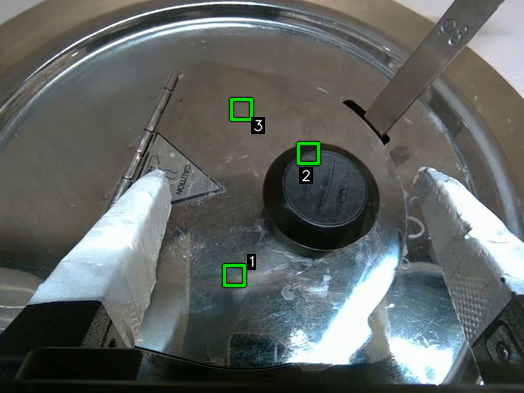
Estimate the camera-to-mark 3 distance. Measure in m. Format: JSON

{"value_m": 0.169}

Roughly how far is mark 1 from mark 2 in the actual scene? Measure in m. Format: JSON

{"value_m": 0.054}

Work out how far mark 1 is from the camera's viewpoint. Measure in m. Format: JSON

{"value_m": 0.135}

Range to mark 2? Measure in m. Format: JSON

{"value_m": 0.135}

